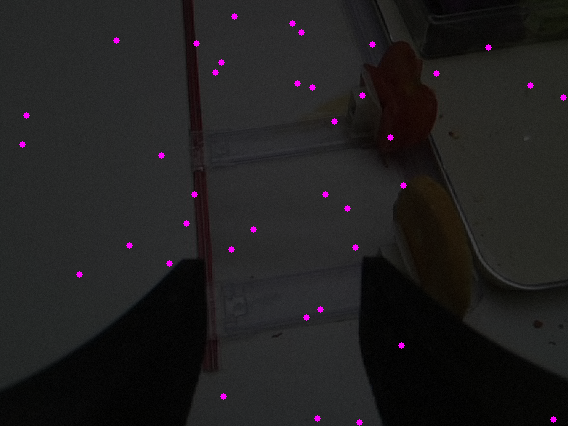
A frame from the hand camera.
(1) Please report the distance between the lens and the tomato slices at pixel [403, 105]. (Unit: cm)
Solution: 35.4
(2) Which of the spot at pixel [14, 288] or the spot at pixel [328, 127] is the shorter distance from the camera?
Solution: spot at pixel [14, 288]
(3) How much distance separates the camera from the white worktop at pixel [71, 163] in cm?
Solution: 40.1
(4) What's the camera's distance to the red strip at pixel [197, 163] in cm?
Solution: 39.7
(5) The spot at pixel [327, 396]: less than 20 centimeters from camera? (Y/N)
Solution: N.
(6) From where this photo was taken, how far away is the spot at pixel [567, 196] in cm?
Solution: 36.8
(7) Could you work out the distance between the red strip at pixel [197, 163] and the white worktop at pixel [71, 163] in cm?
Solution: 10.5
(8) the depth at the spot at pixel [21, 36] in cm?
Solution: 48.1
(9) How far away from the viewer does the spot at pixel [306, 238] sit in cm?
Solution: 36.0
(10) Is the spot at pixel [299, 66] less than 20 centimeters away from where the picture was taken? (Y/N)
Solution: N.
